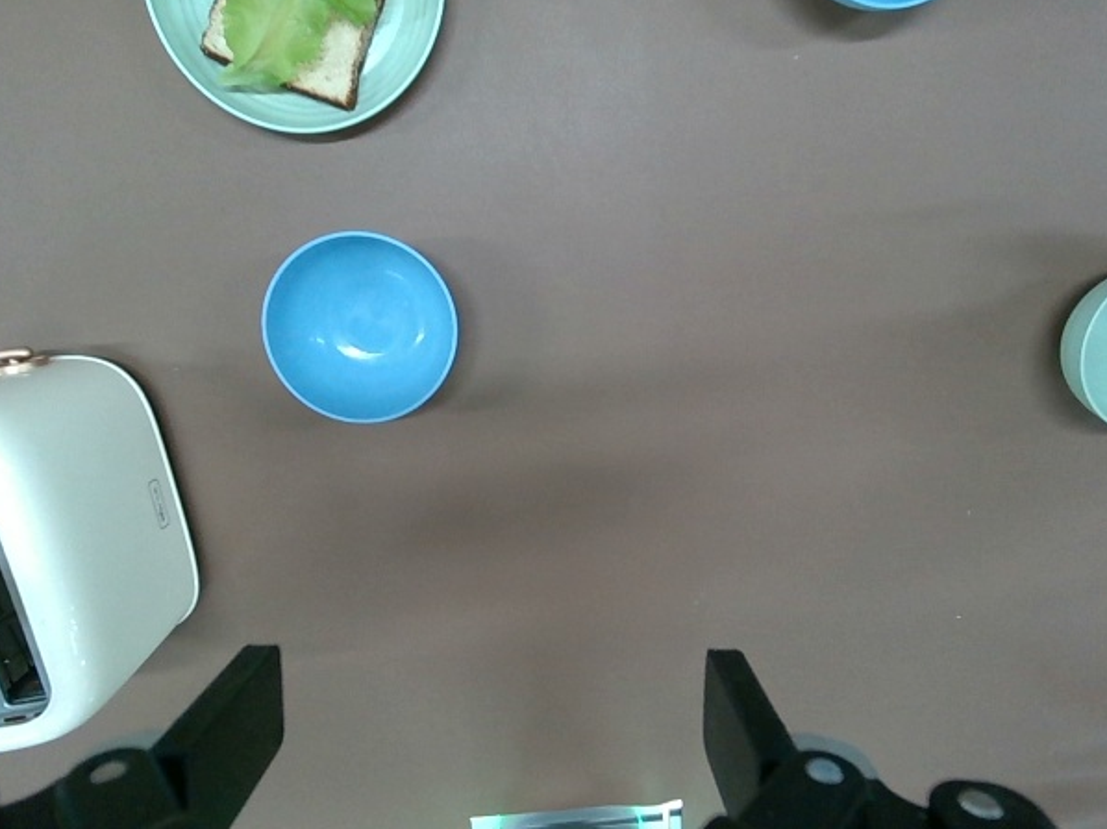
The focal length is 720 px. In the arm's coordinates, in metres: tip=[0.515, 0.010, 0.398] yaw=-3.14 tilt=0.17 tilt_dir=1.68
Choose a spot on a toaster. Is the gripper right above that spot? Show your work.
Toaster: pixel (47, 554)
Where the gripper would land: (518, 340)
Gap right in the image ≈ -0.273 m
Gap up in the image ≈ -0.088 m
Image right, in the arm's axes = (cos(yaw), sin(yaw)) = (cos(-3.14), sin(-3.14)) = (-1.000, -0.002)
Image up, in the arm's axes = (-sin(yaw), cos(yaw)) = (0.002, -1.000)
Move = gap right * image right + gap up * image up = -0.273 * (-1.000, -0.002) + (-0.088) * (0.002, -1.000) = (0.273, 0.089) m
New position = tip + move = (0.515, 0.010) + (0.273, 0.089) = (0.788, 0.099) m
Length of the move = sqrt(0.273^2 + 0.089^2) = 0.287 m
Lined up (within 0.02 m)? 0.287 >= 0.02, so no
